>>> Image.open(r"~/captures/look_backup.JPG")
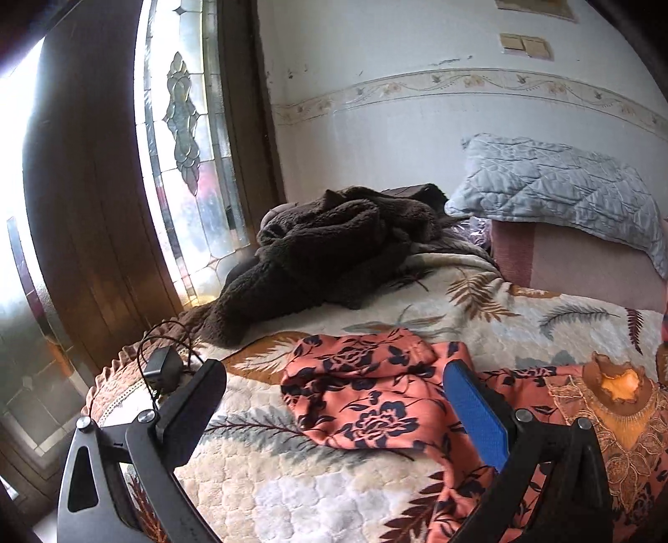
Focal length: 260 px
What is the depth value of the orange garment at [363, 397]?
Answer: 263 millimetres
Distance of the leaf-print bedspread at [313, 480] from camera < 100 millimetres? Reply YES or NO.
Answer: NO
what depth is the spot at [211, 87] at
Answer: 667 millimetres
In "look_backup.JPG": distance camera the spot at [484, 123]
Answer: 585 millimetres
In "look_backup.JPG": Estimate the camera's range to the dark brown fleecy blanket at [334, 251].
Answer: 452 millimetres
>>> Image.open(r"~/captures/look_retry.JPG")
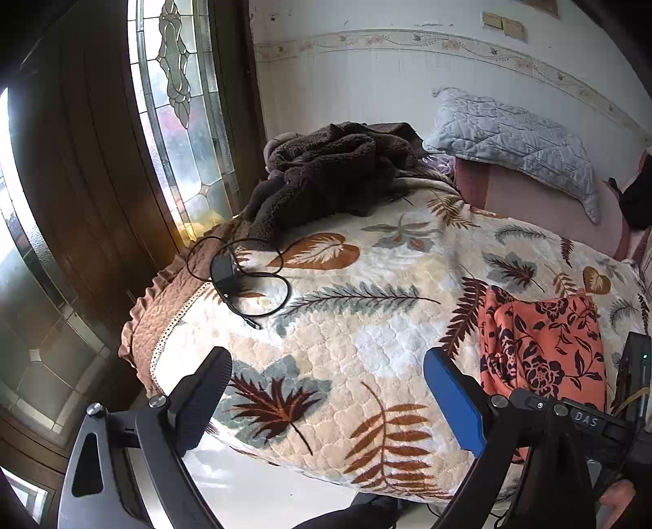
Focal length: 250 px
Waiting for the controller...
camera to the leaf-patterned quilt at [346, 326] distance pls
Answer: 339 millimetres
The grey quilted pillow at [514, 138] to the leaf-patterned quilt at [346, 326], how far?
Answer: 667 millimetres
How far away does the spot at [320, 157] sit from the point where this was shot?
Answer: 492 millimetres
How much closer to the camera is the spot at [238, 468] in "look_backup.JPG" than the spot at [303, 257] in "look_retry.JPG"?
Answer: 259 millimetres
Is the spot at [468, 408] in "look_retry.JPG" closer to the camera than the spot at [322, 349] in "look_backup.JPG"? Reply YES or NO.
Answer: YES
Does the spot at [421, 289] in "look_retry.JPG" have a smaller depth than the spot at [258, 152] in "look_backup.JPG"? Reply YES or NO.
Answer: YES
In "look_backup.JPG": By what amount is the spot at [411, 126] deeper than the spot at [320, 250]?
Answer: 292 millimetres
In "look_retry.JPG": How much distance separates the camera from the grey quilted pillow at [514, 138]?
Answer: 451 millimetres
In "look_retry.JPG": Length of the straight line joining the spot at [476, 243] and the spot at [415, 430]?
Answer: 424 millimetres
